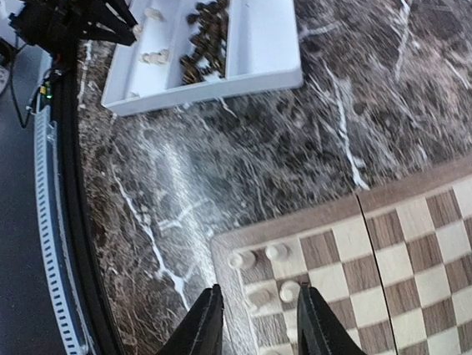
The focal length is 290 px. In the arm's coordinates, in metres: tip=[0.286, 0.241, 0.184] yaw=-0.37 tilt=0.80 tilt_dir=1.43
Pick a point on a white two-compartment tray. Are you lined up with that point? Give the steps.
White two-compartment tray: pixel (262, 52)
Spot straight below the gripper: (300, 270)
Gap right in the image ≈ -0.037 m
Gap up in the image ≈ 0.250 m
Image right, in the arm's axes = (cos(yaw), sin(yaw)) = (cos(-0.37), sin(-0.37)) = (0.932, -0.362)
Image up, in the arm's axes = (-sin(yaw), cos(yaw)) = (0.362, 0.932)
Move = gap right × image right + gap up × image up = -0.037 × (0.932, -0.362) + 0.250 × (0.362, 0.932) = (0.056, 0.246) m
Goal = tip + move = (0.286, 0.241) + (0.056, 0.246) = (0.342, 0.487) m
Length of the move = √(0.056² + 0.246²) = 0.252 m
Lined up (within 0.02 m)? 0.252 ≥ 0.02, so no
